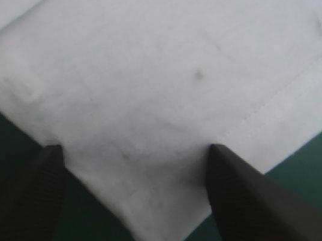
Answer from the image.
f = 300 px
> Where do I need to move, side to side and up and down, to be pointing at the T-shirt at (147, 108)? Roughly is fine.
0 in to the right / 1 in up
